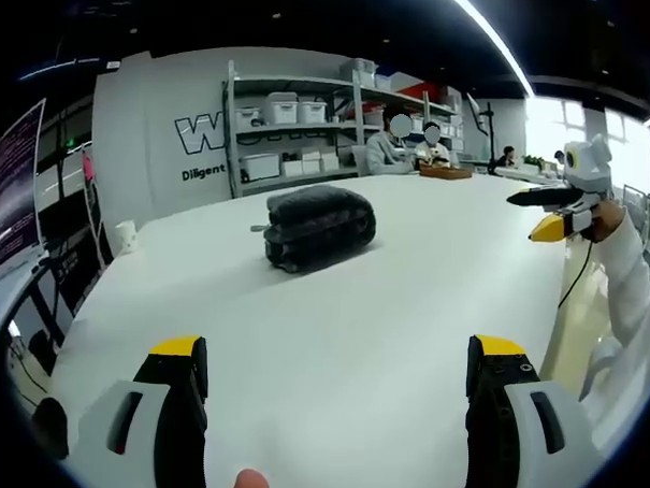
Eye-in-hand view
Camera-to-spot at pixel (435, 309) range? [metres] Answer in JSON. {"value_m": 0.22}
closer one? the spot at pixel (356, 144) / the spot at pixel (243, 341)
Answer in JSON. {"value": "spot at pixel (243, 341)"}
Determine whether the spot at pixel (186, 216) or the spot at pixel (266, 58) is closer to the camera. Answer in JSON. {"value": "spot at pixel (186, 216)"}
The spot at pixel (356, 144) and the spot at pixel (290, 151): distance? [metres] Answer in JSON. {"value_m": 1.06}
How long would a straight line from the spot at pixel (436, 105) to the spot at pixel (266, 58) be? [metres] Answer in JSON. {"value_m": 2.81}
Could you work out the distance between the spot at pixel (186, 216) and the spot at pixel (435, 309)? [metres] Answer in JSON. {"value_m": 0.95}
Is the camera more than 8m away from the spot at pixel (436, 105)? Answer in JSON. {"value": false}
